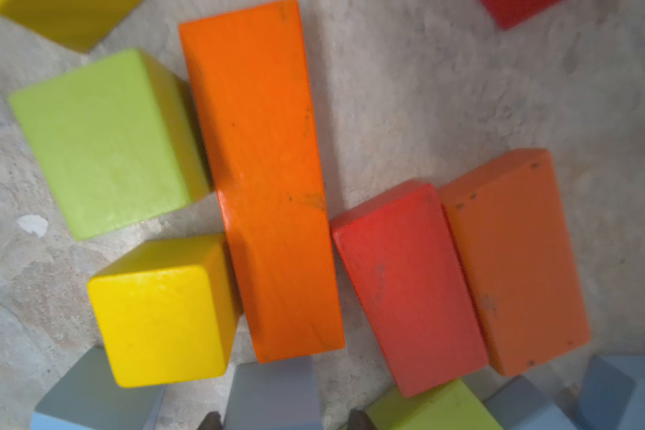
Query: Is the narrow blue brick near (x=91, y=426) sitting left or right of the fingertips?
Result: left
